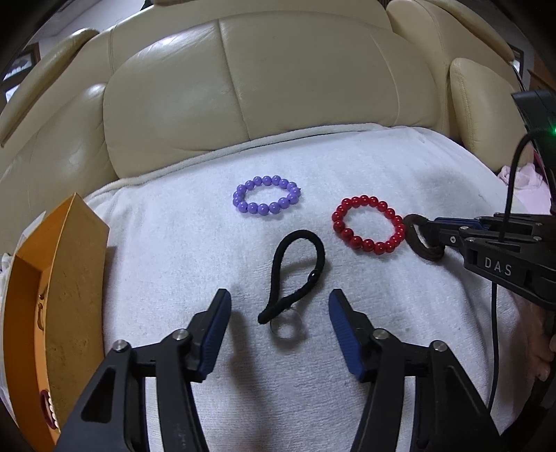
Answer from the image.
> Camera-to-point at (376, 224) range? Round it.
16 cm
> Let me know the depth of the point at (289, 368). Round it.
10 cm
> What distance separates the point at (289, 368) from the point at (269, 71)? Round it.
33 cm
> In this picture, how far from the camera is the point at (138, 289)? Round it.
14 cm
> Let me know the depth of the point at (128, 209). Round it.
22 cm
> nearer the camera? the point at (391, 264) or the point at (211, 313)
the point at (211, 313)
